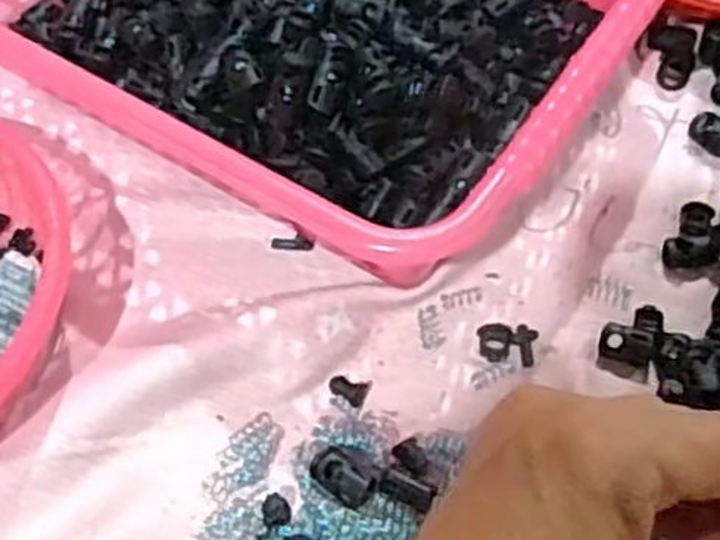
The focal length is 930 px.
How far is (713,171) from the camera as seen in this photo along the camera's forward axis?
1.327ft

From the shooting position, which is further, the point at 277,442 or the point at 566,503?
the point at 277,442

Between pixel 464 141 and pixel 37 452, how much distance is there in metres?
0.20

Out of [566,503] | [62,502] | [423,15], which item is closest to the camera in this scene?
[566,503]

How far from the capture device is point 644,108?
1.398ft

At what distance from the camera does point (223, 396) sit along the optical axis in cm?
36.0

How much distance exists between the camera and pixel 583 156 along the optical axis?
1.343 ft

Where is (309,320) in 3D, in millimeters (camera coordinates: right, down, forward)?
(-20, 20, 367)

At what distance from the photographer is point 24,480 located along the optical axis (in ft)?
1.12

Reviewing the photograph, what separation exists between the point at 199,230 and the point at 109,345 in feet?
0.21

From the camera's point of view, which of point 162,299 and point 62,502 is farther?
point 162,299

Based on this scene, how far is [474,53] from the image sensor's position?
1.259 feet

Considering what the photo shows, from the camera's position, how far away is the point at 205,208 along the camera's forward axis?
1.329 ft

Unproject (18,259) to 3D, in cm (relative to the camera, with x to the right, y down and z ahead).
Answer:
(-13.7, -0.4, 37.0)

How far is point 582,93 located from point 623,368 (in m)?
0.11

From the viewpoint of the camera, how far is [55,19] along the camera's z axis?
45.9 cm

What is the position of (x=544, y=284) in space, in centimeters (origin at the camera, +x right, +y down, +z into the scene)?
(7.4, 0.6, 38.1)

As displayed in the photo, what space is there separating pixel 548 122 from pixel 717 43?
0.14 meters

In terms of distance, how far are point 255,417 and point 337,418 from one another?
32 mm

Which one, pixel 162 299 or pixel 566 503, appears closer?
pixel 566 503

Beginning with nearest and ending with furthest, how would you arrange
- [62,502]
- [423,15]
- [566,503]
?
1. [566,503]
2. [62,502]
3. [423,15]

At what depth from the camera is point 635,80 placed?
1.421 ft

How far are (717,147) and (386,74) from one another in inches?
6.08
